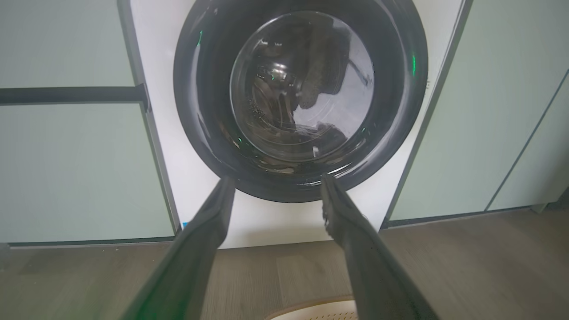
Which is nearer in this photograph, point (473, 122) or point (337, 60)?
point (337, 60)

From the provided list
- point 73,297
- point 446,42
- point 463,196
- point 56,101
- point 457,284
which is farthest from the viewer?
point 463,196

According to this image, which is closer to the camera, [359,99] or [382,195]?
[359,99]

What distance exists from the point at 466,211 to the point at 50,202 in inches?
49.13

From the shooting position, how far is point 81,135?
425 millimetres

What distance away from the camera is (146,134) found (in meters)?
0.442

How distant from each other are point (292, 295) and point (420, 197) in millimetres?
488

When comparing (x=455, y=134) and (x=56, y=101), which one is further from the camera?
(x=455, y=134)

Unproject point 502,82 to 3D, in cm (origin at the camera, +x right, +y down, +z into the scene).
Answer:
(56.2, -18.1, 52.8)

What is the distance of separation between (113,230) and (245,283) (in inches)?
14.64

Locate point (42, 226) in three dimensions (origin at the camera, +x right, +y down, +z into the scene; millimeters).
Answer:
(-610, 186, 519)

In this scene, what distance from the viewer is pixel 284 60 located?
0.416 m

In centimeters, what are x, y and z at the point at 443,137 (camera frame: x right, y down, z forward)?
(43.4, -4.3, 57.7)

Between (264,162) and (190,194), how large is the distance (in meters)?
0.198

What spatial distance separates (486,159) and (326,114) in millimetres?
573

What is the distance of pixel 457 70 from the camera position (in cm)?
48.9

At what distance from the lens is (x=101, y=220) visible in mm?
535

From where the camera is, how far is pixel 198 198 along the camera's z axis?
0.528 metres

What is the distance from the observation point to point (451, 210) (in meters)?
0.744

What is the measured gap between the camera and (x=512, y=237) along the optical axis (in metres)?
0.764

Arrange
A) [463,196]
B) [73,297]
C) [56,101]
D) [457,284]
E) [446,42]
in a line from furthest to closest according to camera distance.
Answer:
1. [463,196]
2. [457,284]
3. [73,297]
4. [446,42]
5. [56,101]

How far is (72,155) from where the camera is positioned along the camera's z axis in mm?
442

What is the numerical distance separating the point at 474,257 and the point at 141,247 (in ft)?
3.516
